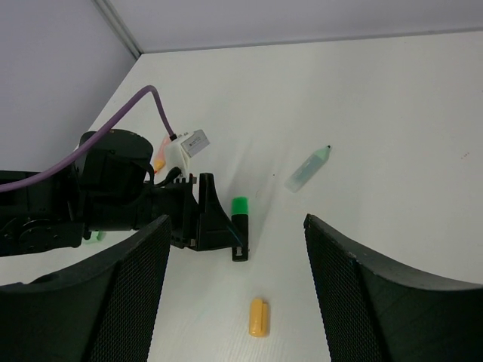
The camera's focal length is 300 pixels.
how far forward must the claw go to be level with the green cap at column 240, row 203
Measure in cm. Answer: 20.7 cm.
